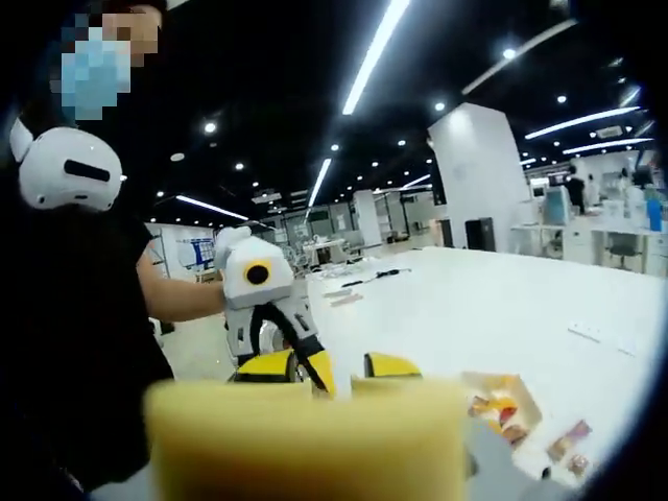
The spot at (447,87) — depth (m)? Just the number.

1.93

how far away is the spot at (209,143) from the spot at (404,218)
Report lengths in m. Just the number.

3.94

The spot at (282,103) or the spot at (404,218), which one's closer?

spot at (282,103)

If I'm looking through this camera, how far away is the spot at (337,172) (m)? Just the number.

4.51

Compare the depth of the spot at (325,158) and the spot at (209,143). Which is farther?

spot at (325,158)

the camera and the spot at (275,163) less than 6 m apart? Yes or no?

yes

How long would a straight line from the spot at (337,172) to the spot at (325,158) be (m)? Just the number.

0.68

